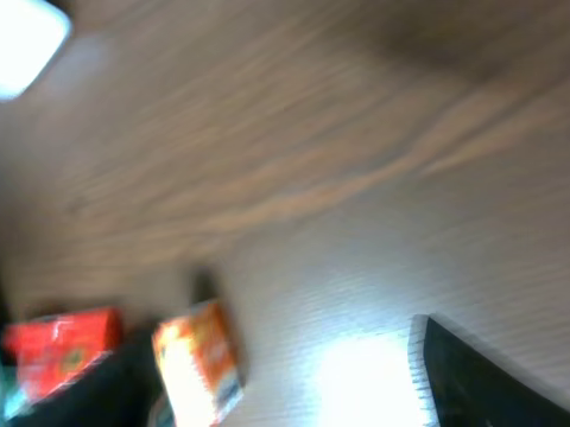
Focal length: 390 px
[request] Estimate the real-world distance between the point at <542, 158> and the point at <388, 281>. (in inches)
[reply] Straight line: 4.6 in.
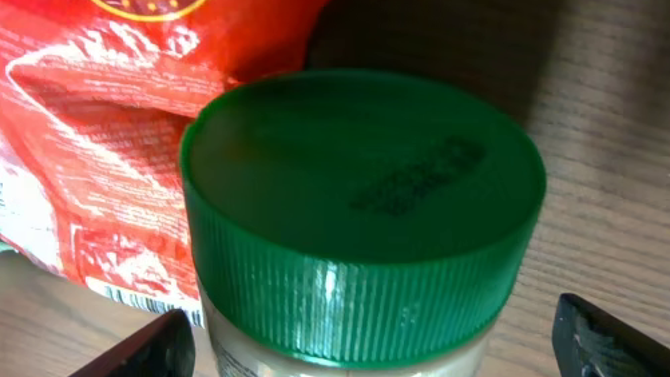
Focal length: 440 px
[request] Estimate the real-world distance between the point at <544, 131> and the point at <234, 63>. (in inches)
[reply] Straight line: 3.0 in.
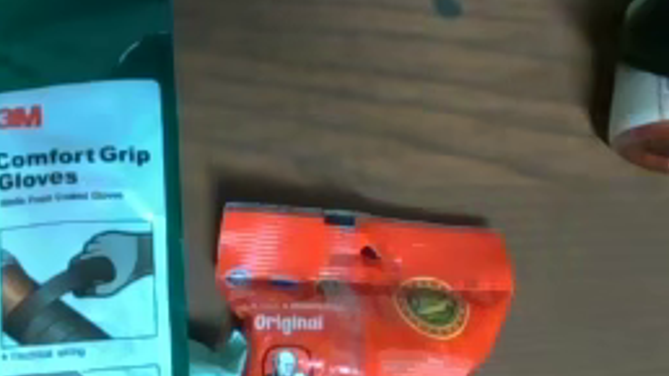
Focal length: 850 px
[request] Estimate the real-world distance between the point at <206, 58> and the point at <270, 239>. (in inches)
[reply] Straight line: 3.1 in.
